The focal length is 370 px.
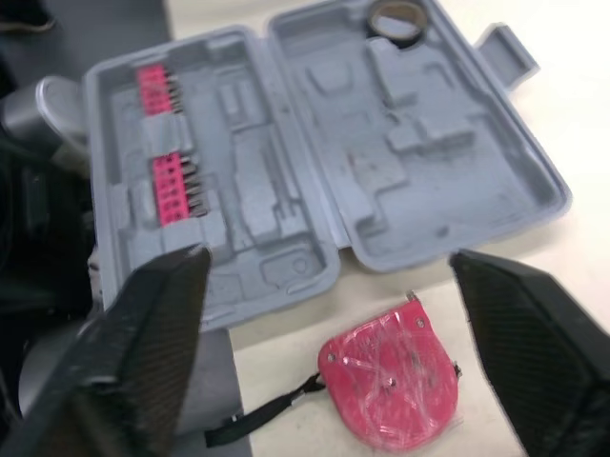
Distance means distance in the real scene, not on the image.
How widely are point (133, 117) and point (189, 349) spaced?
8.21 inches

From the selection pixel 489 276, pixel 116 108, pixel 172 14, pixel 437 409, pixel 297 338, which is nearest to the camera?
pixel 489 276

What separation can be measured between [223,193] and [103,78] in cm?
12.6

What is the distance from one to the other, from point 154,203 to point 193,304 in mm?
142

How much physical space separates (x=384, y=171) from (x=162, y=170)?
0.418ft

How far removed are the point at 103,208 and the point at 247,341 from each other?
10.7cm

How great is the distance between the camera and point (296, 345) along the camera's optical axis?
0.612 ft

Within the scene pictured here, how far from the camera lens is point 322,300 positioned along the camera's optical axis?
193 millimetres

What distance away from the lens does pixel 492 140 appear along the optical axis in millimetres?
214

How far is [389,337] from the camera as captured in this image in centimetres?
17.1

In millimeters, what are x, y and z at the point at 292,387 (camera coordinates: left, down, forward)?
(6, 76, 180)

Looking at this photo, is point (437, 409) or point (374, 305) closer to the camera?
point (437, 409)

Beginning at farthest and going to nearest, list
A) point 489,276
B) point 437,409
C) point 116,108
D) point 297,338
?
point 116,108
point 297,338
point 437,409
point 489,276

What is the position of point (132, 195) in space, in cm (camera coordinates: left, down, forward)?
(9.9, -2.0, 21.3)

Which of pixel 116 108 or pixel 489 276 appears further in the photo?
pixel 116 108

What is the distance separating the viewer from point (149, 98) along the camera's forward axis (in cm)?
23.6

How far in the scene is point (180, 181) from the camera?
210 mm

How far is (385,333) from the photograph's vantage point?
17.1 centimetres

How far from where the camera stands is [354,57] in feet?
0.812

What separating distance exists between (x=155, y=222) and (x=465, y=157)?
0.178 m

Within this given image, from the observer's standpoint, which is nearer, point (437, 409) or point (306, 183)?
point (437, 409)

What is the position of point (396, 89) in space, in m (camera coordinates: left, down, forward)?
(-0.057, -0.087, 0.230)

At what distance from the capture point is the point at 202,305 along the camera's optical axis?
0.303ft
